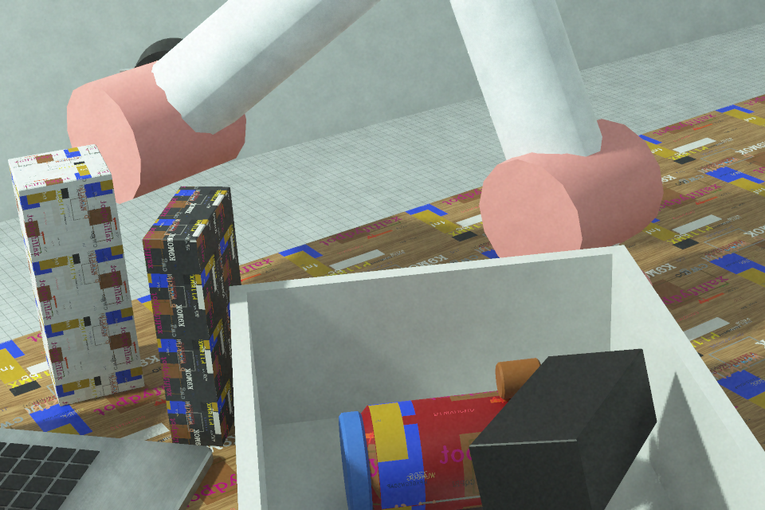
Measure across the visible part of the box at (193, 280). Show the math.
Physical span ≈ 19.8 cm
Opposite edges: (183, 186), (212, 445)
Span in pixels = √((212 - 183)² + (445 - 186)²) = 261 px
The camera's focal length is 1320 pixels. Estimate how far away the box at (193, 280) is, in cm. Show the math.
Distance from the camera = focal length · physical span / span in pixels = 1320 · 19.8 / 261 = 100.1 cm
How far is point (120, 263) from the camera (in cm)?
103.5
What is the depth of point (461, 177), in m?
3.439
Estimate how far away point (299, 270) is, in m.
1.264
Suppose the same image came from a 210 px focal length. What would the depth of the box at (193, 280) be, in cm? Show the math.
Distance from the camera = focal length · physical span / span in pixels = 210 · 19.8 / 261 = 15.9 cm
